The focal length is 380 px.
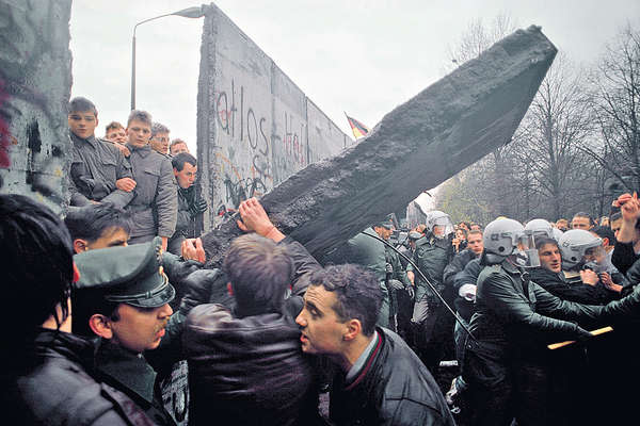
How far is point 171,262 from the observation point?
2.48m

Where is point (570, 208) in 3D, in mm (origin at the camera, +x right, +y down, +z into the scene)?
(12149, -233, 18281)

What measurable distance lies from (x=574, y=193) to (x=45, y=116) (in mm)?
22136

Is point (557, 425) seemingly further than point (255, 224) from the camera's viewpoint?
Yes

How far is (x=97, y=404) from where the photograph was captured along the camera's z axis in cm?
85

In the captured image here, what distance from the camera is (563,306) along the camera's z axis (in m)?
3.22

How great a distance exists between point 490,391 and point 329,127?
970cm

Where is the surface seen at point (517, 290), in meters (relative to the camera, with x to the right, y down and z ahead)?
(1.67, 0.65, 3.18)

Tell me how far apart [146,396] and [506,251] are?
301 cm

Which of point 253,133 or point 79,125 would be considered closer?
point 79,125

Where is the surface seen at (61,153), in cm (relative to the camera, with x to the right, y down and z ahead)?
(-155, -36, 226)

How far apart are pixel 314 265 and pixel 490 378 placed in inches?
85.5

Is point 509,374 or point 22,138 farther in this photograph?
point 509,374

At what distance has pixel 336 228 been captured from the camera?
2619mm

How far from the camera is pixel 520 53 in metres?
1.93

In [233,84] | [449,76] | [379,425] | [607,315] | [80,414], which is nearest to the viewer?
[80,414]

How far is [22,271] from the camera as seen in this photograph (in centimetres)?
85

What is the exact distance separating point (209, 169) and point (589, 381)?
14.4 feet

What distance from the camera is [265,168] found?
21.2 ft

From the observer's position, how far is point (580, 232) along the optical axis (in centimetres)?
397

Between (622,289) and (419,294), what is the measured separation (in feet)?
10.9

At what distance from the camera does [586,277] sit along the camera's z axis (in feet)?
12.0

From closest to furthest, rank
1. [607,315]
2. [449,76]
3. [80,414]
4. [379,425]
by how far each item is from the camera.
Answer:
1. [80,414]
2. [379,425]
3. [449,76]
4. [607,315]
